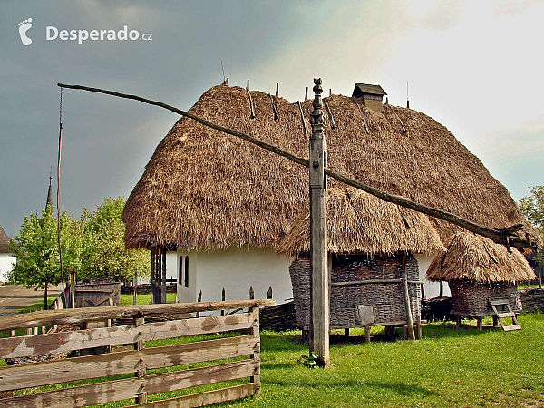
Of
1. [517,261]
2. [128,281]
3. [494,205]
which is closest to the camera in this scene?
[517,261]

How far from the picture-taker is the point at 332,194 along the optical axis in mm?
10570

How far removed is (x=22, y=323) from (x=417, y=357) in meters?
6.67

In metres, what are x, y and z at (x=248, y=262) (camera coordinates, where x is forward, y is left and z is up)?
(13.90, 0.73, -1.86)

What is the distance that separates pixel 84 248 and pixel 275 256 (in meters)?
10.6

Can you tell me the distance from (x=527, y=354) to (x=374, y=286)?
3.16 m

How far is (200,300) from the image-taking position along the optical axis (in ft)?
42.6

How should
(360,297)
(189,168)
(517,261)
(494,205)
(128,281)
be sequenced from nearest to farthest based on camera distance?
1. (360,297)
2. (517,261)
3. (189,168)
4. (494,205)
5. (128,281)

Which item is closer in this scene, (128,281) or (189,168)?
(189,168)

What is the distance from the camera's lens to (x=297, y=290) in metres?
10.2

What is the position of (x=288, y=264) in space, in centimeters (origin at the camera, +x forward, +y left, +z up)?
(1396, -54, -192)

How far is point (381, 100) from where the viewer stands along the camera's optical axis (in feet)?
65.8

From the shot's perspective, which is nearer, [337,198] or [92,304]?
[337,198]

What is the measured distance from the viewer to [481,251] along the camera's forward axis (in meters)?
11.5

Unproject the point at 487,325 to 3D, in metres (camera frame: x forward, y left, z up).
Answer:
(12.45, -6.13, -3.44)

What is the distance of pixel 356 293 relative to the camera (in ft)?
32.4

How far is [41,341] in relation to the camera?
404 cm

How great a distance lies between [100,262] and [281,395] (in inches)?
864

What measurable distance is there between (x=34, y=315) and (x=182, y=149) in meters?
10.8

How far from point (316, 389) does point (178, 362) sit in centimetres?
220

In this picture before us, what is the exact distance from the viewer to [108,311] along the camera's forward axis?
4.62 metres

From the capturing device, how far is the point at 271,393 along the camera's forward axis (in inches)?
229

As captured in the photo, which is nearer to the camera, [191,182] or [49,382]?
[49,382]
